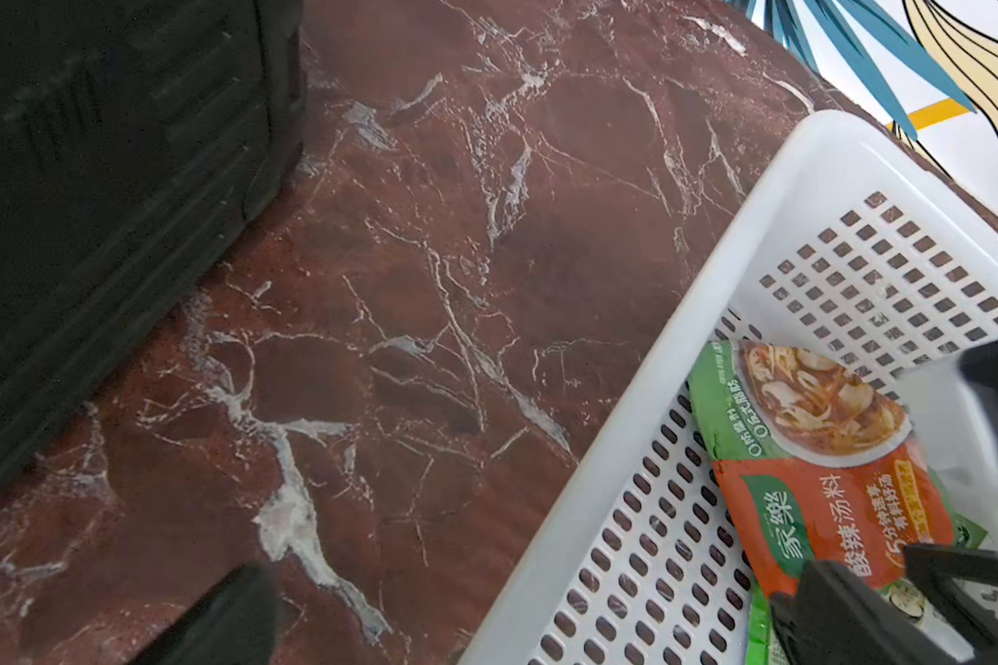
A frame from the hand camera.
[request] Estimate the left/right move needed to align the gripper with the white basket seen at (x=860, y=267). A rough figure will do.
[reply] 0.17 m right
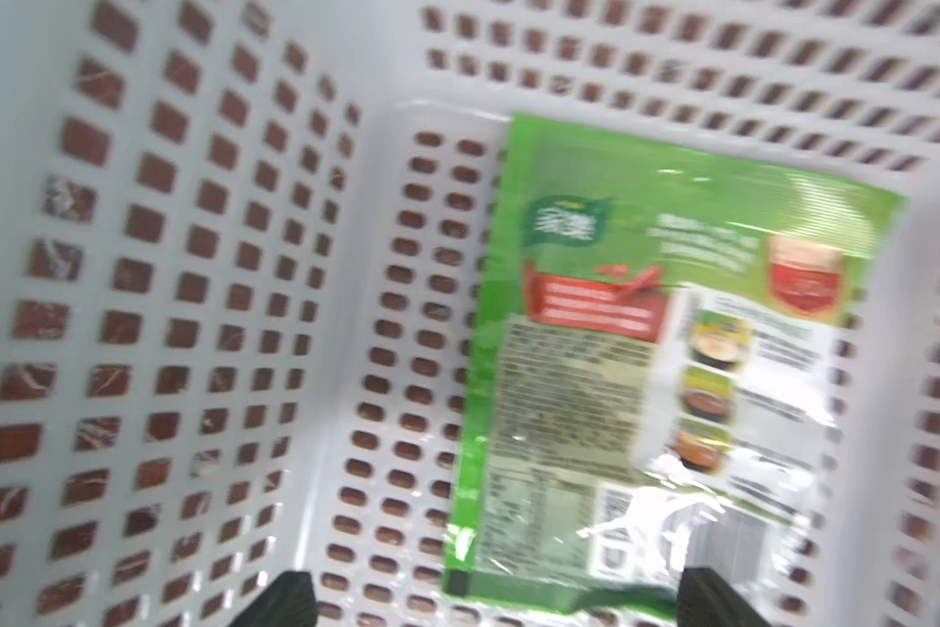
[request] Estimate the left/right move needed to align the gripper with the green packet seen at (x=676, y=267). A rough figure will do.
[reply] 0.06 m right
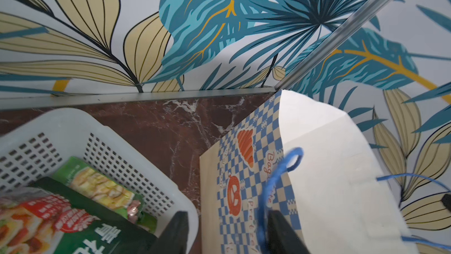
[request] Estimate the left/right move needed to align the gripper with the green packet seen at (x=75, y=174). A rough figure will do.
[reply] 0.24 m left
